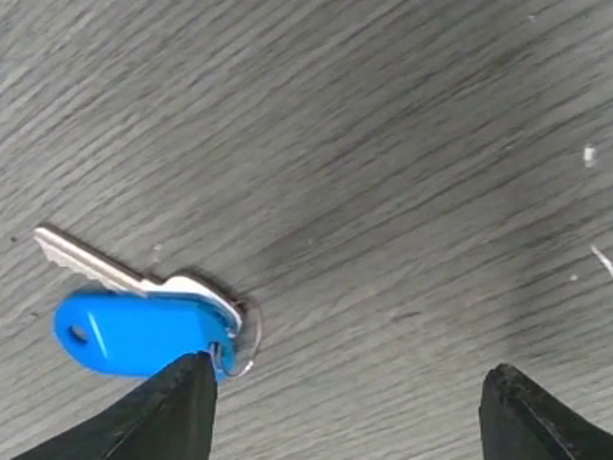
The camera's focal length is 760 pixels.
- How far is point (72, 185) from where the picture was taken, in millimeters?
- approximately 170 millimeters
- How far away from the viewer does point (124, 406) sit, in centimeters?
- approximately 11.7 centimeters
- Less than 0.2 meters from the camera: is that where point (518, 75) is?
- yes
